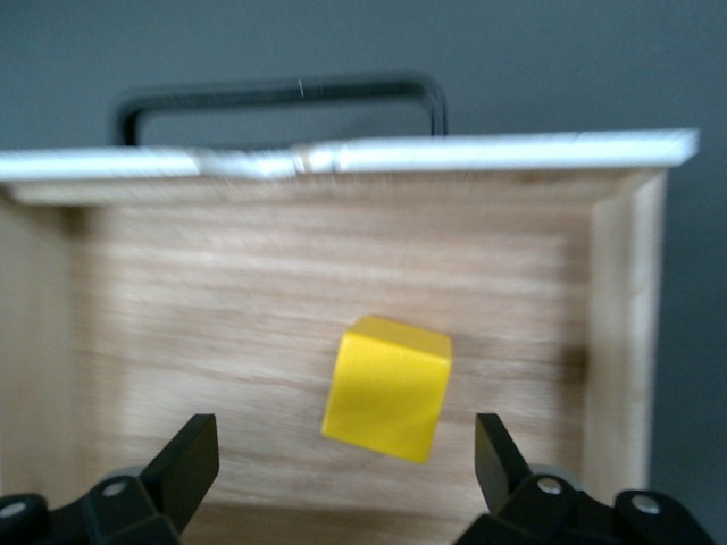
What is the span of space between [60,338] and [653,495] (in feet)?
0.970

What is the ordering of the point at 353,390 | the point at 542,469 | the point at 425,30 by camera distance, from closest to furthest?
the point at 542,469, the point at 353,390, the point at 425,30

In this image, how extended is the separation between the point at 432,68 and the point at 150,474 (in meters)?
0.298

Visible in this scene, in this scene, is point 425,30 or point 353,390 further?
point 425,30

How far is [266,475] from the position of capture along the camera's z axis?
26.7 centimetres

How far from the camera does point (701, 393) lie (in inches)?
12.73

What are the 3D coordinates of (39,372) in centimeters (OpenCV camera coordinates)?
(-18.6, 5.6, 24.7)

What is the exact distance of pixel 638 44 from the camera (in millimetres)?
290

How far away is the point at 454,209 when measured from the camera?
0.761ft

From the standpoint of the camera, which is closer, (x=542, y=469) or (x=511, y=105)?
(x=542, y=469)

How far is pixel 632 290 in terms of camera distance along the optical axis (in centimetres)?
18.3

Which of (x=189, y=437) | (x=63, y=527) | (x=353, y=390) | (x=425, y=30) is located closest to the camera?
(x=63, y=527)

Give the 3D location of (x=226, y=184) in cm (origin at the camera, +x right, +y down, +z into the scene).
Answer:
(-6.5, -4.2, 20.5)

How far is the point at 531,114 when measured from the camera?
12.09 inches

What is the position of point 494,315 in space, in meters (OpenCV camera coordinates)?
(0.069, 0.022, 0.236)

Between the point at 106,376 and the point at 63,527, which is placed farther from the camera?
the point at 106,376

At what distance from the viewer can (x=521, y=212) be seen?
0.227m

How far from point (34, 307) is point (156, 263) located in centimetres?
6.7

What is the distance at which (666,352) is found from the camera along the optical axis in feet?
1.056

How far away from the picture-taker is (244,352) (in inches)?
10.14

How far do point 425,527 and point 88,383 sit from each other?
225mm

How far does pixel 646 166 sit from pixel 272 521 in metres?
0.277

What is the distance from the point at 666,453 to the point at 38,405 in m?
0.431
